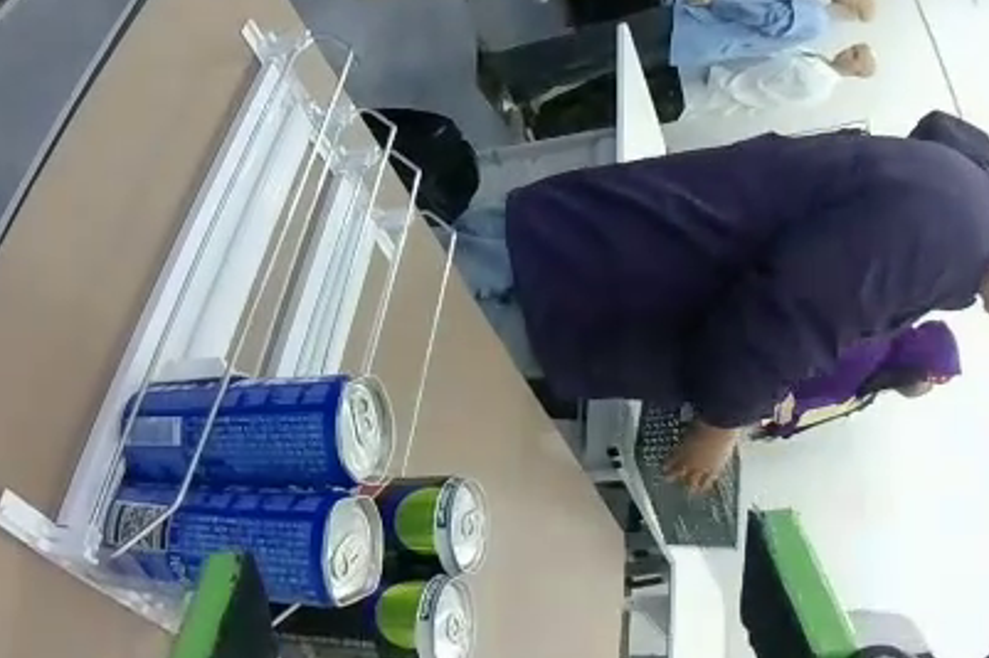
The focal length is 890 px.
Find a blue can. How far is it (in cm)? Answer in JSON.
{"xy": [321, 432], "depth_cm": 38.0}
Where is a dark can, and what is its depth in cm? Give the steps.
Location: (435, 516)
Opposite edges: (430, 479), (435, 573)
Size in the image = √((435 − 430)² + (573 − 479)²) = 94 px
Physical size ≈ 5.1 cm
Depth = focal length × physical size / size in the image = 890 × 5.1 / 94 = 48.3 cm
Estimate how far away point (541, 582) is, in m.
1.029
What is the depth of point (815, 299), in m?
1.035
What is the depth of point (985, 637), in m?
3.979
